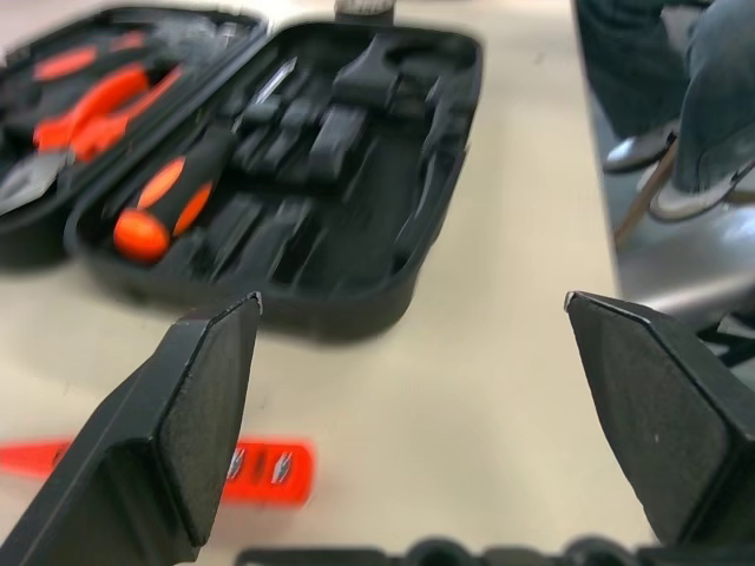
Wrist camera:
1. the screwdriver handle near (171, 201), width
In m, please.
0.025 m.
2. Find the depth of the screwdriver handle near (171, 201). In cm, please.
19.6 cm.
